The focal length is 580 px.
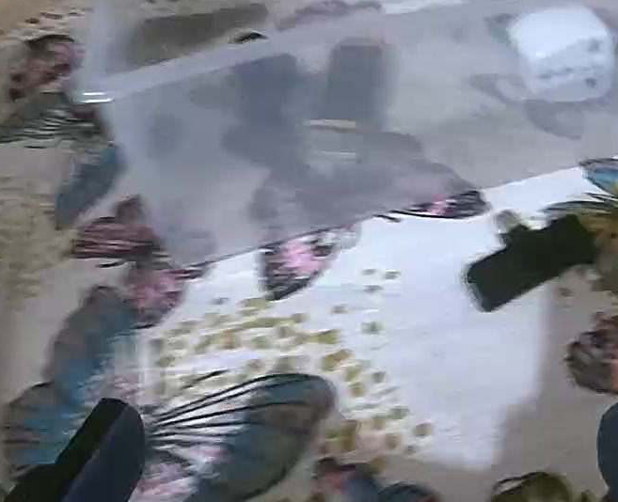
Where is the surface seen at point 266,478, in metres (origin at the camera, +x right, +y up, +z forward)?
(-0.012, -0.058, 0.140)

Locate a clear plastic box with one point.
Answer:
[428, 61]

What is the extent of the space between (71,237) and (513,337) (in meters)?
0.154

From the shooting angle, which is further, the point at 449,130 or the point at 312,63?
the point at 449,130

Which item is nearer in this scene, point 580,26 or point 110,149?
point 580,26

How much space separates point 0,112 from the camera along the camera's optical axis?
0.255 m

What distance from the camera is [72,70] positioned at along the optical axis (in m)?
0.264

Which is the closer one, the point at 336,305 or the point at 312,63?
the point at 312,63

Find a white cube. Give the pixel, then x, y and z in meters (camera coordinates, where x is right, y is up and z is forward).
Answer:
[560,52], at (0.074, 0.060, 0.154)

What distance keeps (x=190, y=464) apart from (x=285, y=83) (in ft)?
0.333

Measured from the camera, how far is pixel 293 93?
145 millimetres

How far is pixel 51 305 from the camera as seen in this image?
0.180m

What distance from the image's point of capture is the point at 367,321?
16.6 centimetres

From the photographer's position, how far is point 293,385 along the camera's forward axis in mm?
156

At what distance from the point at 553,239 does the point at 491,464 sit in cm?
8.1

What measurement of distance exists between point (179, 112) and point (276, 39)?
0.098 feet

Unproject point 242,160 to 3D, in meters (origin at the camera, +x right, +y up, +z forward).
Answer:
(-0.019, 0.025, 0.158)

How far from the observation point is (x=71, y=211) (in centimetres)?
20.7

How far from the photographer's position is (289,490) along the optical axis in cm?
13.7
